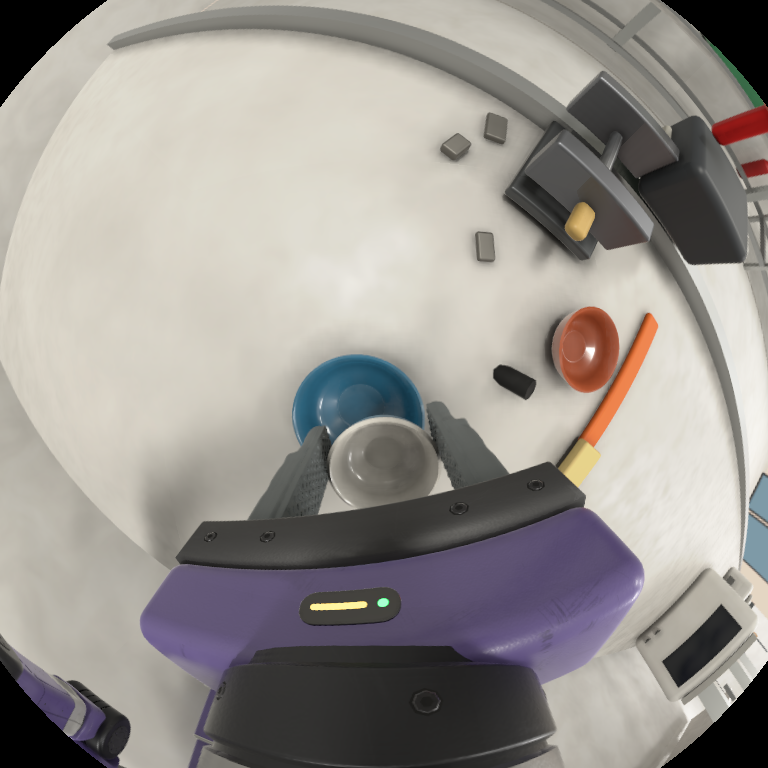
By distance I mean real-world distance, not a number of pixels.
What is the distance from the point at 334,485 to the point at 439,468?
0.06m

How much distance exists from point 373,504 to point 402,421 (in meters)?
0.06

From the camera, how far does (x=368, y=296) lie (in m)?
0.25

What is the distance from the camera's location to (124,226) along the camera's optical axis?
0.22 metres

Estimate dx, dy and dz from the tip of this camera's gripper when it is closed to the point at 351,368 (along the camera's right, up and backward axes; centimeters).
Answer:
(-2.6, 4.4, -6.8)

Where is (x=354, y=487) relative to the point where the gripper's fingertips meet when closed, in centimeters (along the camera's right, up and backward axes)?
(-1.5, -3.5, 1.2)

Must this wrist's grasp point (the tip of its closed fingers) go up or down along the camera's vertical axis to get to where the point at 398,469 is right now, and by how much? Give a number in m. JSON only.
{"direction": "down", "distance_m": 0.025}

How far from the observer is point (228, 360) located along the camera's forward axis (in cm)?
26.5

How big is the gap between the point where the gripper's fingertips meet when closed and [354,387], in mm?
90

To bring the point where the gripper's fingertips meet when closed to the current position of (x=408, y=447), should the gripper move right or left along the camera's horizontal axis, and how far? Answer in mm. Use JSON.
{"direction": "right", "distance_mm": 19}

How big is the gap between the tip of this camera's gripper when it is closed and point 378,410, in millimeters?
87

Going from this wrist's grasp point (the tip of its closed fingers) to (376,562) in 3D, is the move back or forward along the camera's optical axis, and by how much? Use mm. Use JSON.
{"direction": "back", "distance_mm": 130}

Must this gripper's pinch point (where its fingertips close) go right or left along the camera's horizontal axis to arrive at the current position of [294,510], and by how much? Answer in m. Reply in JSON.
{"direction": "left", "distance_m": 0.032}

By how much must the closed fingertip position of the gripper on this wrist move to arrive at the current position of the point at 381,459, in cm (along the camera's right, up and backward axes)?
(0.2, -1.8, 0.3)

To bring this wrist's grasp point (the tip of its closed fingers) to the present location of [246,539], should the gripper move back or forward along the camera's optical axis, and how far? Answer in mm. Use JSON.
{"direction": "back", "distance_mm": 119}

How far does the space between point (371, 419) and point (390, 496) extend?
2.36 inches

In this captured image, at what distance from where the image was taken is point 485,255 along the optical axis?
23.6 centimetres

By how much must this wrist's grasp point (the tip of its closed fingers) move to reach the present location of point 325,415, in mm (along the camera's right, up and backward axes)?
(-52, 1, -81)

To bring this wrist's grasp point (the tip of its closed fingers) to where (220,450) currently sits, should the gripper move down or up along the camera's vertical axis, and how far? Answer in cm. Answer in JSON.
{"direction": "down", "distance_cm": 4.7}

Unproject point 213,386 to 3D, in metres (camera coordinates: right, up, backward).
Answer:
(-0.184, -0.003, -0.271)
